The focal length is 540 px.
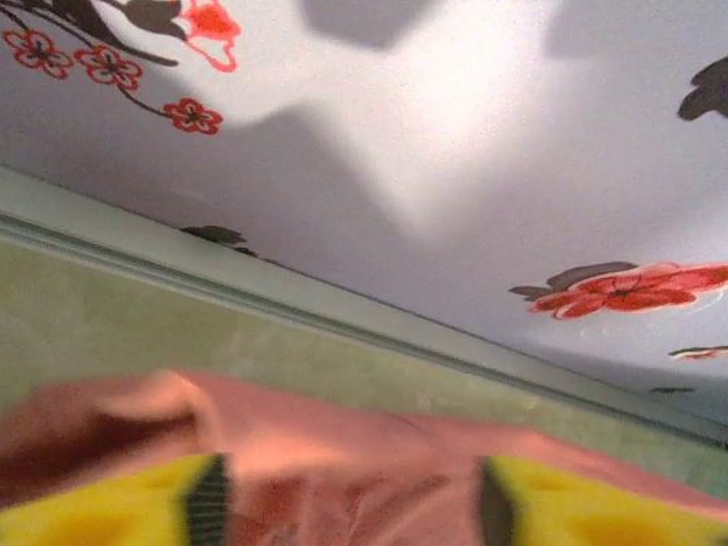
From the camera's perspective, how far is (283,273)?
0.310 metres

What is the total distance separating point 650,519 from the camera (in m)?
0.069

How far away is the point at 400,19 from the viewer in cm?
14.9

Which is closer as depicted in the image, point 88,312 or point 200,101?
point 200,101

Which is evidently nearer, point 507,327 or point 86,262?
point 86,262

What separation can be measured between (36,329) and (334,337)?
0.506 feet

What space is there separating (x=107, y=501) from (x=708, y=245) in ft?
0.896

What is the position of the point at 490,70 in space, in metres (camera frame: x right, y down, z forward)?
(0.038, -0.061, 0.164)

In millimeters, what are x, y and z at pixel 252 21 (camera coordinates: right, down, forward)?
(-32, -72, 152)

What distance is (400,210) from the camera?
24.4 cm

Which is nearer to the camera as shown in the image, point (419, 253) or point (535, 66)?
point (535, 66)

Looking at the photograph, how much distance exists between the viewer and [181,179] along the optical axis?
23.3cm

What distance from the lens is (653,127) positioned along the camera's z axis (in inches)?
7.18

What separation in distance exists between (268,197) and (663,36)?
158 millimetres

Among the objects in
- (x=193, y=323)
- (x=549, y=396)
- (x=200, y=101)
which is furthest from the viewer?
(x=549, y=396)

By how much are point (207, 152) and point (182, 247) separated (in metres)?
0.079

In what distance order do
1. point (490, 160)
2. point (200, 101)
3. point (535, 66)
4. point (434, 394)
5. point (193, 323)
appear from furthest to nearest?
point (434, 394), point (193, 323), point (490, 160), point (200, 101), point (535, 66)

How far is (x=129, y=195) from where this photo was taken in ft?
0.810

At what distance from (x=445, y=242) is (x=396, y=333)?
95mm

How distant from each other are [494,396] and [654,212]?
204 millimetres

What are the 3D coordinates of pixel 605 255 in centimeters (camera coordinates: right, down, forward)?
(12.1, -0.9, 27.3)

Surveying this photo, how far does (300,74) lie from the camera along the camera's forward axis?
170 mm

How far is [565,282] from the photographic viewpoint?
0.308m
